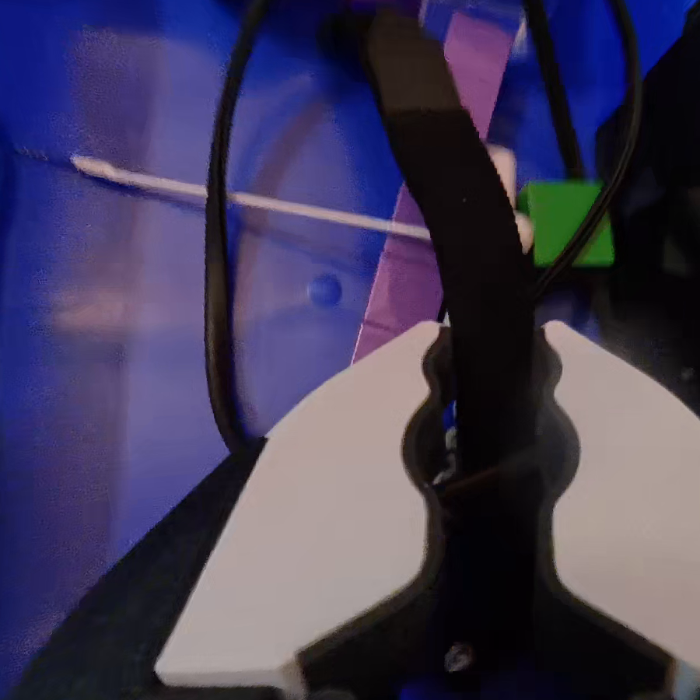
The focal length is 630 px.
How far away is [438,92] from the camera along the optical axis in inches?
5.86

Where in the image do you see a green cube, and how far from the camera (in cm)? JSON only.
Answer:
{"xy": [567, 224], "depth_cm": 17.4}

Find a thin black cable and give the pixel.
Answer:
[220,236]

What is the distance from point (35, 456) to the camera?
0.185 metres

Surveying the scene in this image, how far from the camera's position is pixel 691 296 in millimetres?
148

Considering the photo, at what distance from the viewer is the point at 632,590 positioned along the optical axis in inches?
2.53

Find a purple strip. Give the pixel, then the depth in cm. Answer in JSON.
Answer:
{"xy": [401, 276], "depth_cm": 17.7}

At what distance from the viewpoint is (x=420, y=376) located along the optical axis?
0.354ft

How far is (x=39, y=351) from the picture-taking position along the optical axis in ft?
0.624

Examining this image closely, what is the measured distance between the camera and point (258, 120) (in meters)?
0.203
